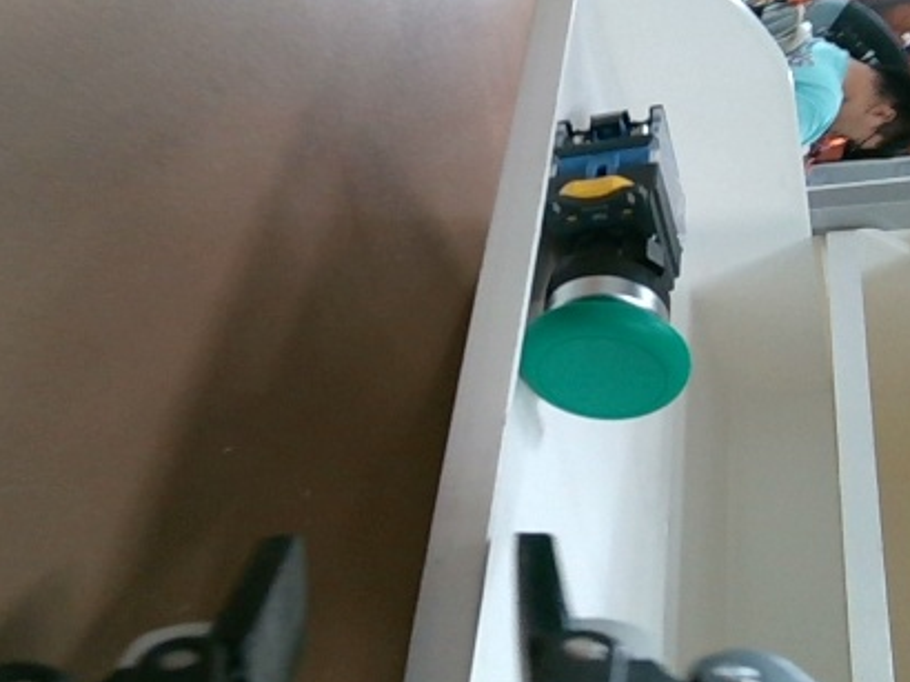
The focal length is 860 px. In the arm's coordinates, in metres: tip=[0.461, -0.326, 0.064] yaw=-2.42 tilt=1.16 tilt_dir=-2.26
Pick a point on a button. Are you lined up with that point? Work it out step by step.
Button: pixel (611, 287)
Going straight down, the gripper lands at: (410, 581)
Offset right in the picture ≈ 0.050 m
Offset up in the picture ≈ 0.057 m
Picture right, in the arm's axes = (cos(yaw), sin(yaw)) = (cos(-2.42), sin(-2.42)) = (-0.751, -0.661)
Picture up, in the arm's axes = (-sin(yaw), cos(yaw)) = (0.661, -0.751)
Move = offset right × picture right + offset up × picture up = 0.050 × (-0.751, -0.661) + 0.057 × (0.661, -0.751) = (0.000, -0.076) m
New position = tip + move = (0.461, -0.326) + (0.000, -0.076) = (0.461, -0.402) m
Distance to move = √(0.000² + (-0.076)²) = 0.076 m
Lined up (within 0.02 m)? 0.076 ≥ 0.02, so no
